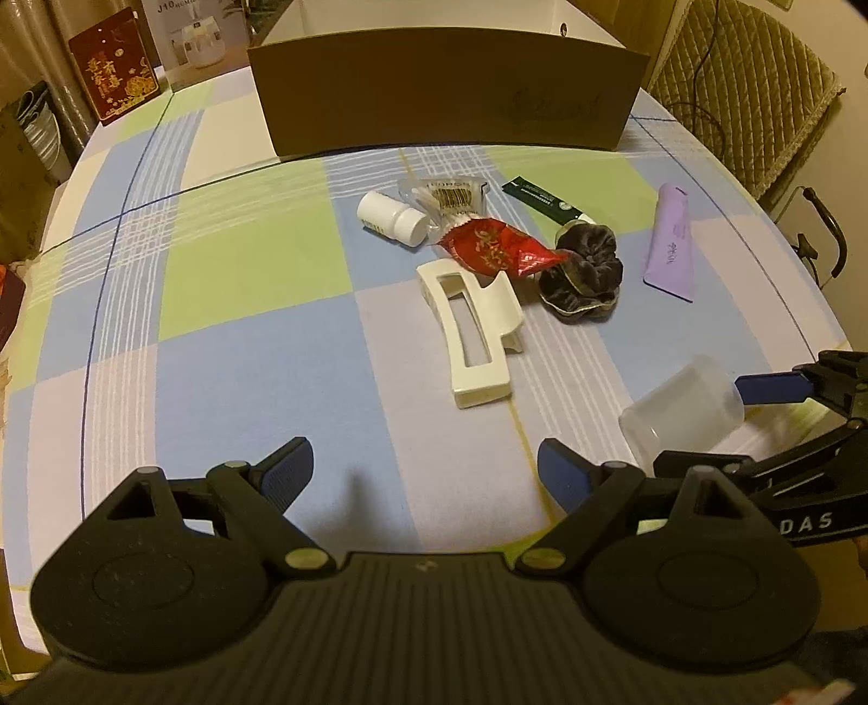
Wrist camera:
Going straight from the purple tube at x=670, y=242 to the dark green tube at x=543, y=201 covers 4.2 inches.
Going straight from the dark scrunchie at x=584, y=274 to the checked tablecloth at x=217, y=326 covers 9.3 inches.
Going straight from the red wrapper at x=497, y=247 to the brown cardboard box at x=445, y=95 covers 6.9 inches.
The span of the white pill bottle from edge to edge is 1.0 inches.
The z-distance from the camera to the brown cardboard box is 11.4 inches.
